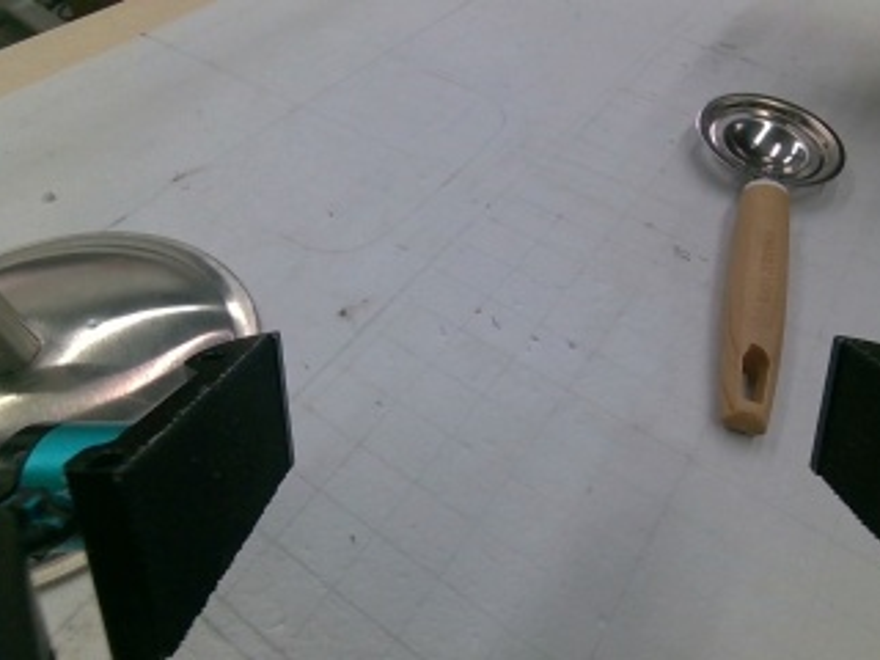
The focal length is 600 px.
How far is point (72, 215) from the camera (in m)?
0.26
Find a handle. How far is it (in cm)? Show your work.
Position in the image: (757, 268)
Edge pixels: (728, 304), (785, 309)
Size in pixels = √((785 - 728)² + (309 - 304)²) = 57 px
Physical size ≈ 2.2 cm
Distance = focal length · physical size / size in pixels = 600 · 2.2 / 57 = 23.2 cm
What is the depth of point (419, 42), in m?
0.37
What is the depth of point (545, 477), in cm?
19.7
